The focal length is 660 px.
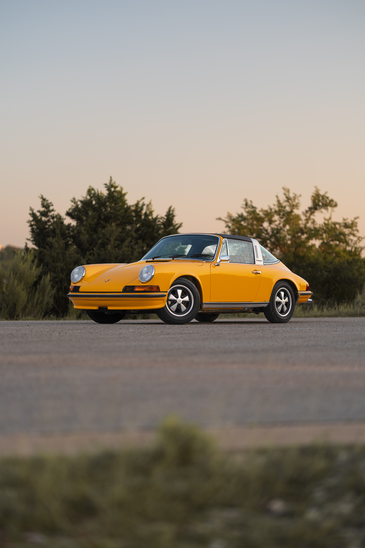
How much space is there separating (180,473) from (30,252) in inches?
572

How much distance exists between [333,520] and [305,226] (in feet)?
184

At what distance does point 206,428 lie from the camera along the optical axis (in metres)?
3.27

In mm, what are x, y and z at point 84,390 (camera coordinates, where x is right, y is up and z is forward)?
(-631, -752, 4289)

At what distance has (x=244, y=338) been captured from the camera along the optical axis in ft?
26.5

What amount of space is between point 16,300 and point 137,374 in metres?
10.9

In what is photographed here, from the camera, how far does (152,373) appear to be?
5012 millimetres

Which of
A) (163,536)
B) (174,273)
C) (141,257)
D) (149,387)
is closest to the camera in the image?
(163,536)

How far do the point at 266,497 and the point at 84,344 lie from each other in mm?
4972

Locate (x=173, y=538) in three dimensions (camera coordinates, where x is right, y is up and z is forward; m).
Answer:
(-0.03, -0.86, 2.16)

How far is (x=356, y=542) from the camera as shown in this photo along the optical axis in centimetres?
221

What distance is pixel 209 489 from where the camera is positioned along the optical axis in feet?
8.05

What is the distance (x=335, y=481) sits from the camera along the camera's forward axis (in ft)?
8.49

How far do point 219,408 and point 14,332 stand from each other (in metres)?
5.60

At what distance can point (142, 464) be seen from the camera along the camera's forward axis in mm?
2666

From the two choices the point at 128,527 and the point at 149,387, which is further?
the point at 149,387

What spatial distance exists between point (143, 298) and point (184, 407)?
663 centimetres

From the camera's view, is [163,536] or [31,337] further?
[31,337]

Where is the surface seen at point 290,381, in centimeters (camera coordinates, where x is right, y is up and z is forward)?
(77, -76, 475)

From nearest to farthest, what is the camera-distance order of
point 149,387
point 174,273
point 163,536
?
point 163,536, point 149,387, point 174,273

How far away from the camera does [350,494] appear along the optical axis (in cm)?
250

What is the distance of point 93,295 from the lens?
1084 centimetres
